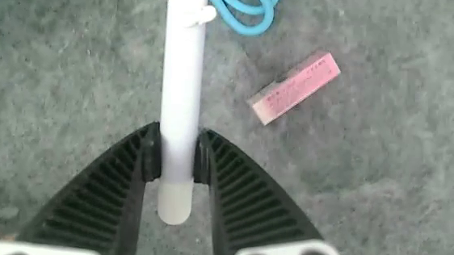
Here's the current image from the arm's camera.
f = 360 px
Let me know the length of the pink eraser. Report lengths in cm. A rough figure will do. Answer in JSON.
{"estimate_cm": 6}
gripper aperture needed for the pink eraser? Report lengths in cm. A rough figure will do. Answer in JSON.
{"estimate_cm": 2}
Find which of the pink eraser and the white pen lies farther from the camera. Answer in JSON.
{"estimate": "pink eraser"}
